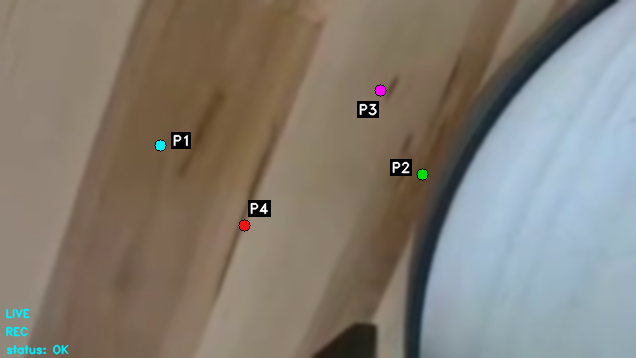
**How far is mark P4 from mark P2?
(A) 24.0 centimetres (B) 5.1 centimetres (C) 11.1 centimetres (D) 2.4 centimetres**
(B) 5.1 centimetres

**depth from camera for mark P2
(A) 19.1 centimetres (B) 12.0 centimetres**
(A) 19.1 centimetres

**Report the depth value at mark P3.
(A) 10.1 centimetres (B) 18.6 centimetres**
(B) 18.6 centimetres

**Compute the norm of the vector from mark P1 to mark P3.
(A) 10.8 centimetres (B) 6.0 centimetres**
(B) 6.0 centimetres

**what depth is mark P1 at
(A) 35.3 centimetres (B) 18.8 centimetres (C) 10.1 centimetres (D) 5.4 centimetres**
(B) 18.8 centimetres

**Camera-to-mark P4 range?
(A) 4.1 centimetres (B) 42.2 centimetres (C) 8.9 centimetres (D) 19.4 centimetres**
(D) 19.4 centimetres

